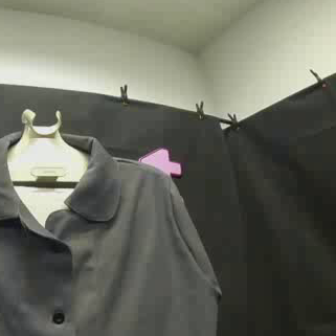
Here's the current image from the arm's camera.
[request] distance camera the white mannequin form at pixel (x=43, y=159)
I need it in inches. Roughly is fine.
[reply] Roughly 19 inches.
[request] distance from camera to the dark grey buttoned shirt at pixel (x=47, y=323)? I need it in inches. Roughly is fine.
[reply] I'd say 13 inches.
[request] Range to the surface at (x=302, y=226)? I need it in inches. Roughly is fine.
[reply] 51 inches or so.
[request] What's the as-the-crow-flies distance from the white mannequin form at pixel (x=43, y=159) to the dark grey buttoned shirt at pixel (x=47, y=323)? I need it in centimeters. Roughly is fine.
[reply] Around 27 centimeters, point to point.
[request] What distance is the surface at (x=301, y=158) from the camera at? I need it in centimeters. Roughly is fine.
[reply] Estimated at 138 centimeters.
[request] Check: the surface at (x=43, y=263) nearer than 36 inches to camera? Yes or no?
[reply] Yes.
